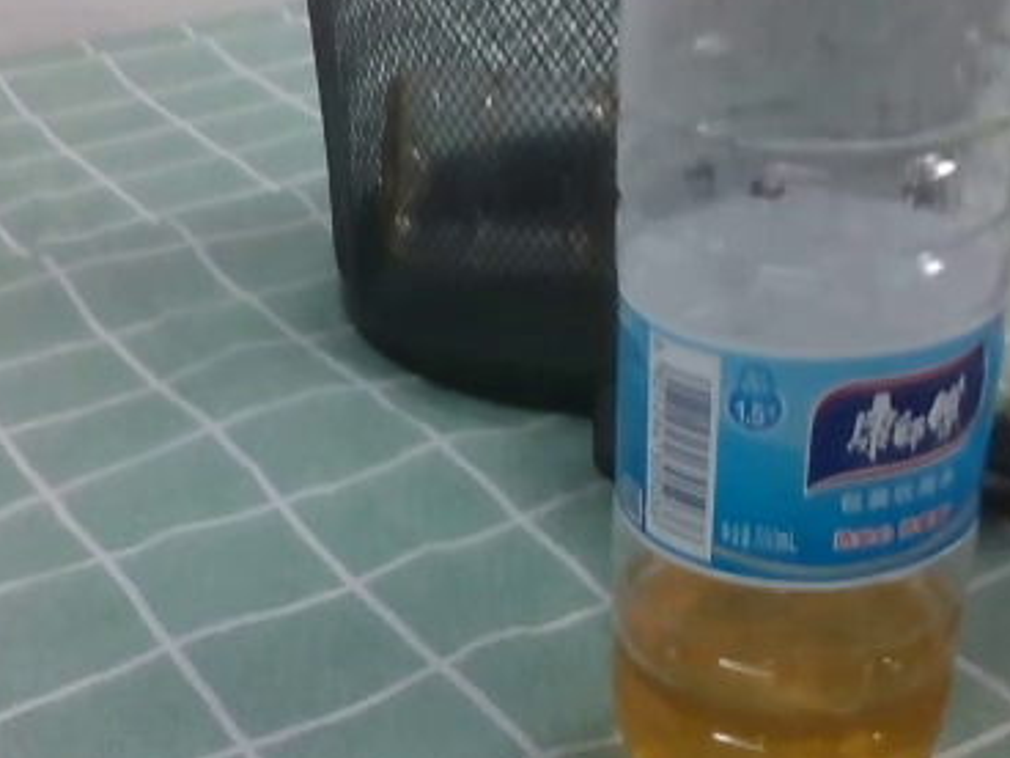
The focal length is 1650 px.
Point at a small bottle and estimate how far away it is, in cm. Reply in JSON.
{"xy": [835, 53], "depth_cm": 23.6}
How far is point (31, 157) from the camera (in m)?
0.646
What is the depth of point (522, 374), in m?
0.457
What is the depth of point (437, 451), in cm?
44.6
